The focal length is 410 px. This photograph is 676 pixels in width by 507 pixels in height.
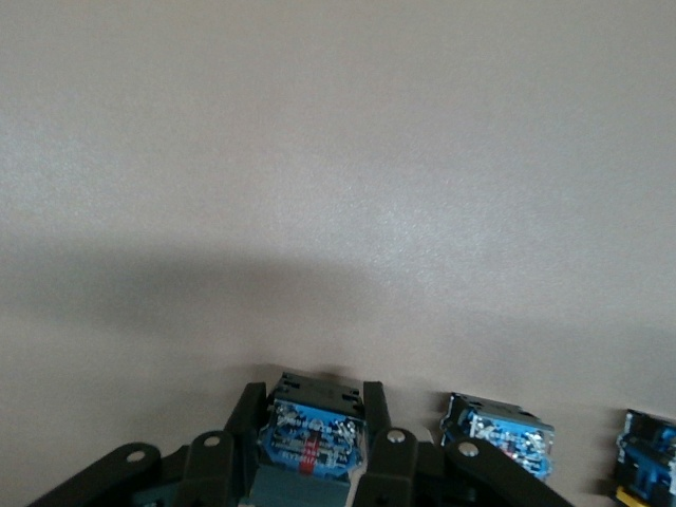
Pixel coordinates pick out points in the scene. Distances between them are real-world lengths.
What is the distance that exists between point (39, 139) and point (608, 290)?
0.261 meters

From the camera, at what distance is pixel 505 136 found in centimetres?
18.4

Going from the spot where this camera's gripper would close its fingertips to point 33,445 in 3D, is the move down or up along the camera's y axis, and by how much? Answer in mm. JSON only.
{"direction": "down", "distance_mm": 21}

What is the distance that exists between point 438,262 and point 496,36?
10.6cm

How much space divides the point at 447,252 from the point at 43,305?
17.7 cm

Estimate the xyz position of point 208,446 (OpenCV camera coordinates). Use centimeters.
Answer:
(-3.7, 5.3, 11.3)

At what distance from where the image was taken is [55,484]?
17.3cm

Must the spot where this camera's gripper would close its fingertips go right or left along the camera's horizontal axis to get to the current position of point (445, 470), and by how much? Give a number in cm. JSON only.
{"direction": "right", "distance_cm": 3.9}

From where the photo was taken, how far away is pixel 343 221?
0.180m

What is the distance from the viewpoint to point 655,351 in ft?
0.613

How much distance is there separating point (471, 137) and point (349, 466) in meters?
0.144

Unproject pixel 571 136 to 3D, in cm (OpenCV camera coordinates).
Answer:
(10.6, -5.4, 18.5)

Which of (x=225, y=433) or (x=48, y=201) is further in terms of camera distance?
(x=48, y=201)

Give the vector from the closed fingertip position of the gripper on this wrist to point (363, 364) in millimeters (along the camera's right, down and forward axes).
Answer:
(21, -11, 16)

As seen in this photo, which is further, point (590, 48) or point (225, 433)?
point (590, 48)

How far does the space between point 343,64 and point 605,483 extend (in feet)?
0.732

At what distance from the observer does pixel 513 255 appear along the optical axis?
18.4 cm

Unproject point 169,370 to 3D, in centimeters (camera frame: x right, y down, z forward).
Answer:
(-7.4, 5.0, 17.6)

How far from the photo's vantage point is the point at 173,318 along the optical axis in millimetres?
176

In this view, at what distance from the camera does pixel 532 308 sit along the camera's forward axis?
0.184 m

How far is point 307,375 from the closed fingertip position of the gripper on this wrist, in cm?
1.7

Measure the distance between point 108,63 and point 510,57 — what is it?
0.179m

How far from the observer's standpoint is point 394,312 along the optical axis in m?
0.181

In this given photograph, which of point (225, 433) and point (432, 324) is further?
point (432, 324)

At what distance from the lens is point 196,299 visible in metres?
0.177
